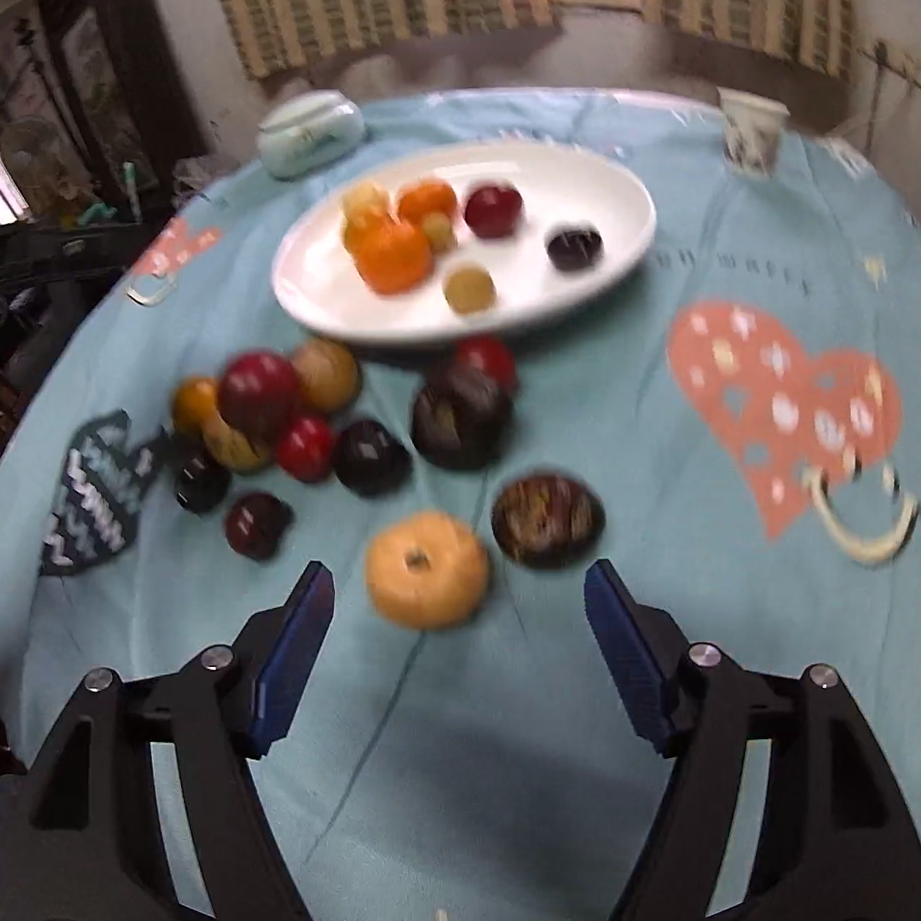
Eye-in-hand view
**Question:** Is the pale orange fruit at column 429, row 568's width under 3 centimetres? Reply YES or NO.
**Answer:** NO

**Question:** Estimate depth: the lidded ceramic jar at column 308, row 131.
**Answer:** about 37.7 centimetres

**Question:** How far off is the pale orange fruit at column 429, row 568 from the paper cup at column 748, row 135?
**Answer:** about 44.7 centimetres

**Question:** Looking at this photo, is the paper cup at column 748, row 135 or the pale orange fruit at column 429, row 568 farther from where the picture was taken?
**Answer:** the paper cup

